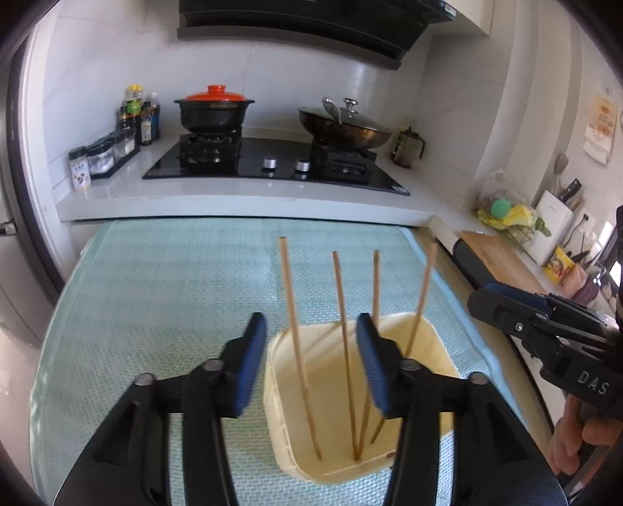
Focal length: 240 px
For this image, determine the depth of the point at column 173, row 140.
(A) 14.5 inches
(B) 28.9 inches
B
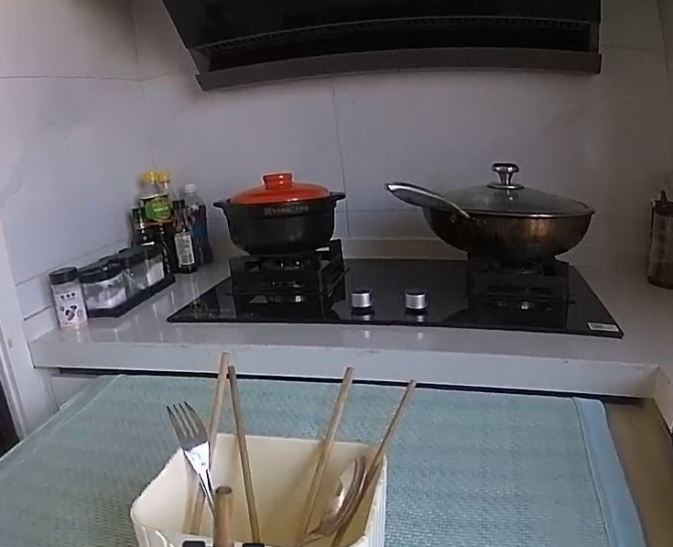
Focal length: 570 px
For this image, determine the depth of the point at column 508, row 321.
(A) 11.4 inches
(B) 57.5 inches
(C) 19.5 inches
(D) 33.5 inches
D
